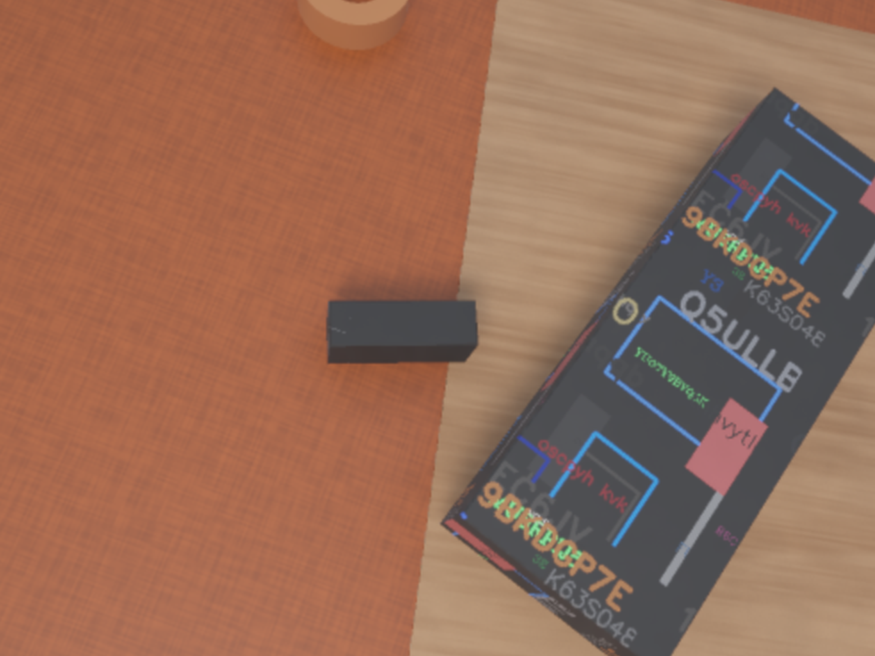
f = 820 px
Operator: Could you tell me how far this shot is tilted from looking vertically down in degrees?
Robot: 20
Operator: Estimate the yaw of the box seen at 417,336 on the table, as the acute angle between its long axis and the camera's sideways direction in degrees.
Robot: 3
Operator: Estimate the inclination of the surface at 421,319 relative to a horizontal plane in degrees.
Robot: 0
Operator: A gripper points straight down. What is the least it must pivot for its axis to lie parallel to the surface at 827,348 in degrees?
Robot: 90
